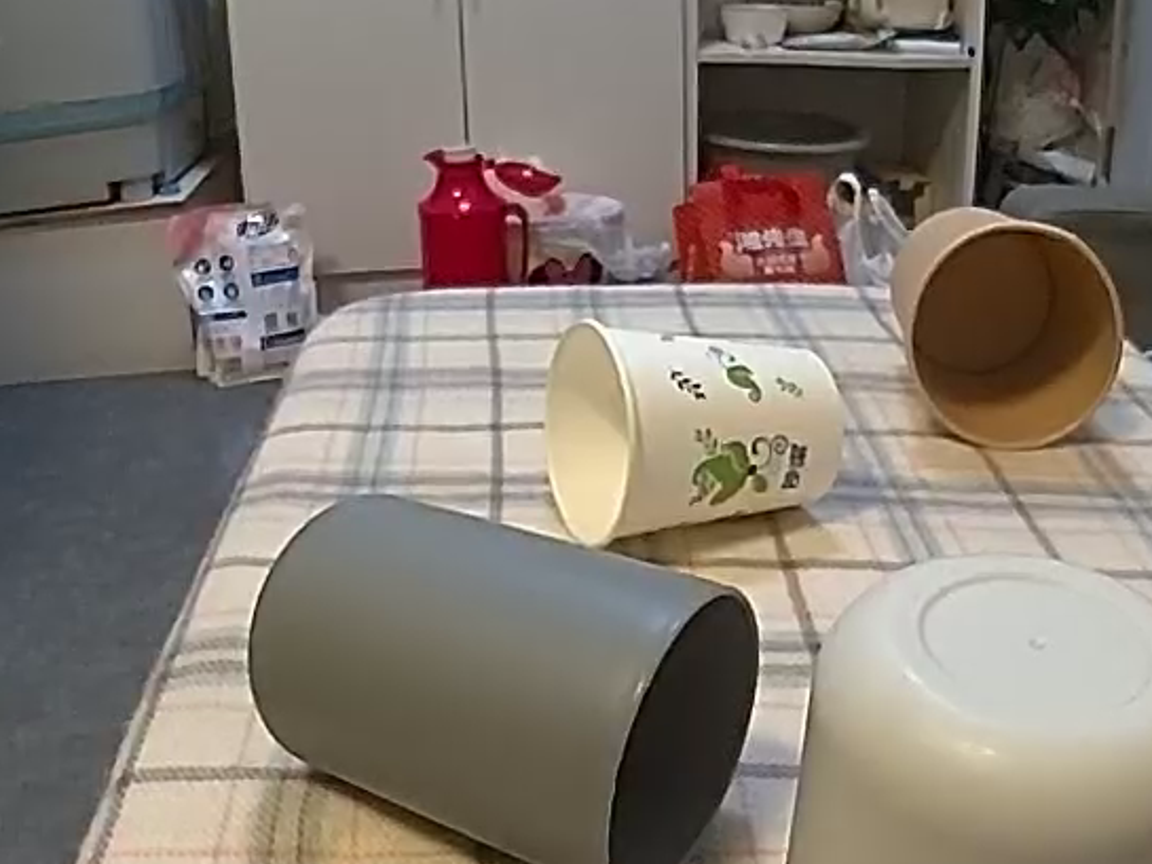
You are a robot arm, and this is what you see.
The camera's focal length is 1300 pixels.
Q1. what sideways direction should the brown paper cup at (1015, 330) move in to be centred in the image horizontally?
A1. left

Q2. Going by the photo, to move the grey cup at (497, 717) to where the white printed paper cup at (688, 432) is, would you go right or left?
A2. right

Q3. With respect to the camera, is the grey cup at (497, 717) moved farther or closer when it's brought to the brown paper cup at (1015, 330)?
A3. farther

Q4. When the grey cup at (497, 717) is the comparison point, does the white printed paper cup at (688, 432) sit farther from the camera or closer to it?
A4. farther

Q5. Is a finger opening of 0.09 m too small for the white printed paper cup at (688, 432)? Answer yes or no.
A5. No.

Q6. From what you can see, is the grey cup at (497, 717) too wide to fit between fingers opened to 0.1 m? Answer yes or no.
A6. No.

